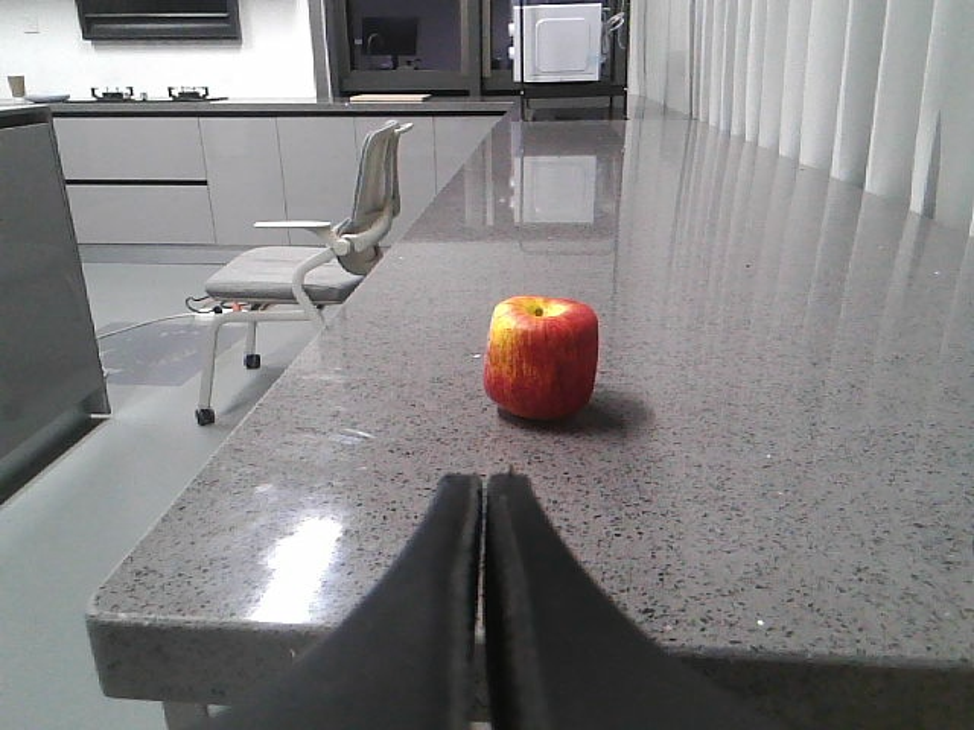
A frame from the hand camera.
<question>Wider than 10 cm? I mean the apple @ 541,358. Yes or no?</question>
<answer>No.</answer>
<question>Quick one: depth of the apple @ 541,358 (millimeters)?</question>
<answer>About 421 mm from the camera.</answer>
